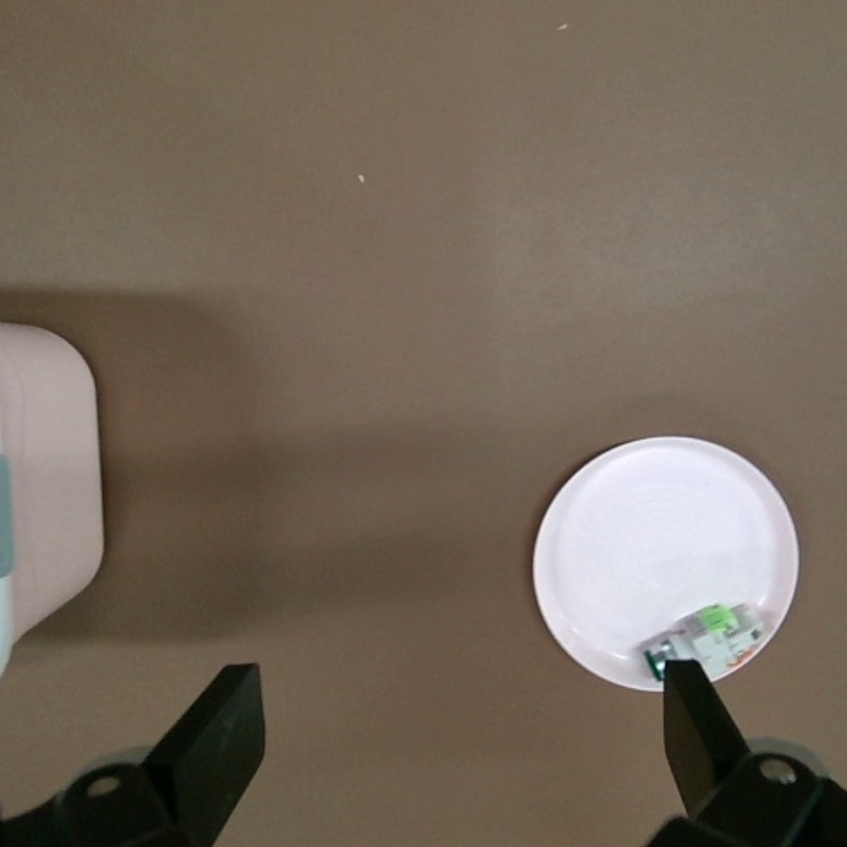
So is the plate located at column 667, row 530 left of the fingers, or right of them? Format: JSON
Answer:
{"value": "right"}
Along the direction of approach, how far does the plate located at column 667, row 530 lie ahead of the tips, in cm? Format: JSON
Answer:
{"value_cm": 32.0}
